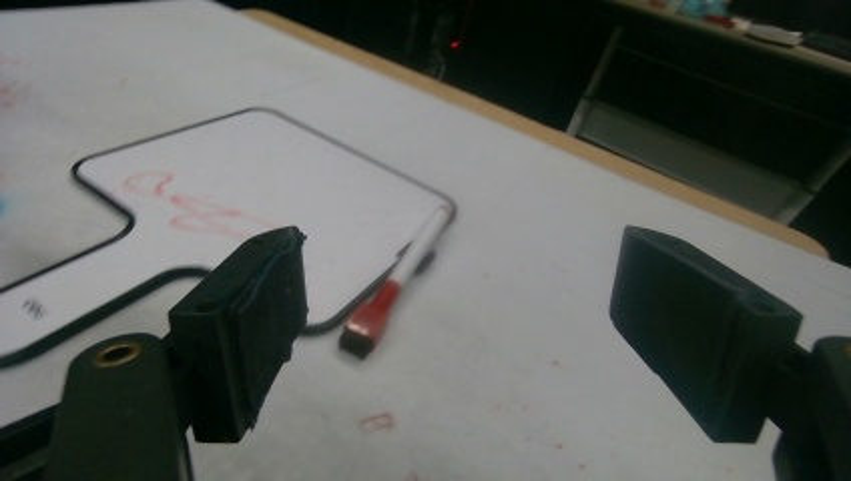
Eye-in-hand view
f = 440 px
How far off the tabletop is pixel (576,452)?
about 0 millimeters
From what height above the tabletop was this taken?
about 177 millimeters
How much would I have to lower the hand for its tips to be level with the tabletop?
about 104 millimeters
